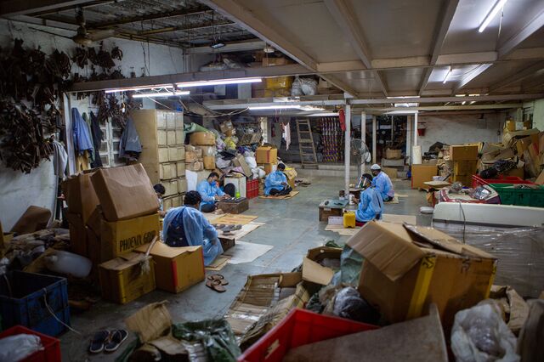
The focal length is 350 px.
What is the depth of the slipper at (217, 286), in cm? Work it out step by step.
Opposite edges: (205, 281), (226, 290)
True size across the view ≈ 31.4 cm
Size in the image = √((226 − 205)² + (290 − 281)²) = 23 px
Distance = focal length × true size ÷ size in the image = 350 × 31.4 ÷ 23 = 477.8 cm
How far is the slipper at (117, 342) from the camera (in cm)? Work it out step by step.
Opposite edges: (121, 328), (109, 352)
True size across the view ≈ 28.0 cm
Size in the image = √((121 − 109)² + (352 − 328)²) = 27 px
Distance = focal length × true size ÷ size in the image = 350 × 28.0 ÷ 27 = 363.0 cm
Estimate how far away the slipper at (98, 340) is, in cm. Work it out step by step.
Opposite edges: (104, 329), (92, 353)
True size across the view ≈ 27.8 cm
Size in the image = √((104 − 92)² + (353 − 329)²) = 27 px
Distance = focal length × true size ÷ size in the image = 350 × 27.8 ÷ 27 = 360.4 cm
